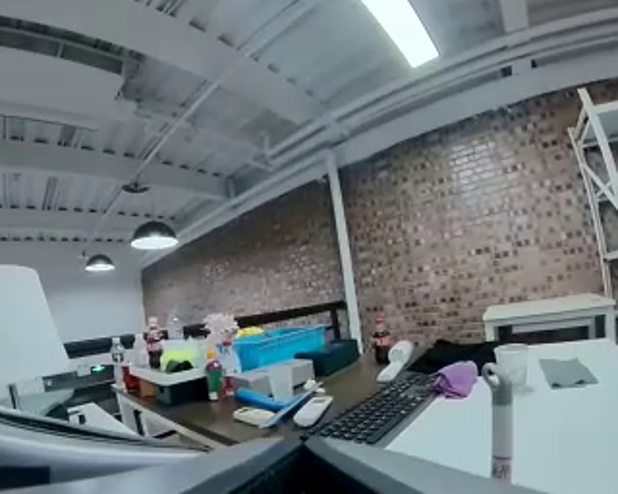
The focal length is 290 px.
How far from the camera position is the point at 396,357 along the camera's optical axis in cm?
86.8

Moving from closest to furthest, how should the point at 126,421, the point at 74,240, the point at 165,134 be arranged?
1. the point at 126,421
2. the point at 165,134
3. the point at 74,240

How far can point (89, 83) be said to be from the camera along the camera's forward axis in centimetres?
160.3

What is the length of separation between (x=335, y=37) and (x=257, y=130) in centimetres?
129.1

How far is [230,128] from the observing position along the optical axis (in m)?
2.898

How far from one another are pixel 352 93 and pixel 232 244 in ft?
7.936

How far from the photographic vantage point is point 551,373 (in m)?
0.495

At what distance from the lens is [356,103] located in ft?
7.642

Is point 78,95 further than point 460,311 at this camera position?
No

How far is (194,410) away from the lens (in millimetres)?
692

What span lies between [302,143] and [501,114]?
1812 millimetres

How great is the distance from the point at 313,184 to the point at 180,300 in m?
3.210

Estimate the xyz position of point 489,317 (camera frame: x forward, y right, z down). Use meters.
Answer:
(1.619, 1.144, 0.415)

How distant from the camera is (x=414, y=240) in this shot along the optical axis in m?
2.473

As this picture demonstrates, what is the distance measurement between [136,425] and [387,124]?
3015 millimetres

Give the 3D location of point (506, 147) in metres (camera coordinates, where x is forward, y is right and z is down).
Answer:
(2.066, 1.572, -0.845)

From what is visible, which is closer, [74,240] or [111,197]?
[111,197]

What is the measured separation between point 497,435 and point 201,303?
4.627 meters

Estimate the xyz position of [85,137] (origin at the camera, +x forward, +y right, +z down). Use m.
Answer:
(2.509, -2.236, -1.179)

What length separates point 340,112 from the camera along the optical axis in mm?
2426

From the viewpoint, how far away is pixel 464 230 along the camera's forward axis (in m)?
2.221

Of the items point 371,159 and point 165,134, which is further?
point 371,159

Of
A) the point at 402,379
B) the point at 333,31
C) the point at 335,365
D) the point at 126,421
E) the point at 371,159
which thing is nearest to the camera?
the point at 402,379
